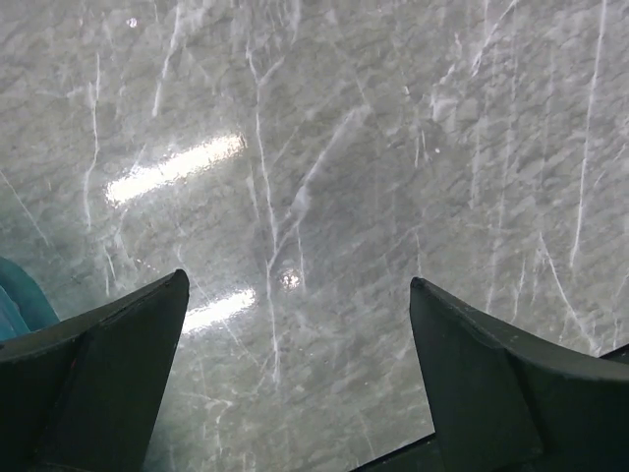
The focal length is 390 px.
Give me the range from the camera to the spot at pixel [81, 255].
About 30.5 centimeters
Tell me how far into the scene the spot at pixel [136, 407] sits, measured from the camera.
About 10.7 centimeters
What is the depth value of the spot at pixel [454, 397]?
About 10.2 centimeters
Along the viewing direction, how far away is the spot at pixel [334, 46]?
About 30.0 centimeters
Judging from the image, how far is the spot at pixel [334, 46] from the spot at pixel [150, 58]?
About 14.0 centimeters
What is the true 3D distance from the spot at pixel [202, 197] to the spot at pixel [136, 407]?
About 22.0 centimeters
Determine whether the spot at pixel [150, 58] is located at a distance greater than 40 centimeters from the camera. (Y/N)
N
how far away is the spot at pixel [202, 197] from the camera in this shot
About 30.8 centimeters
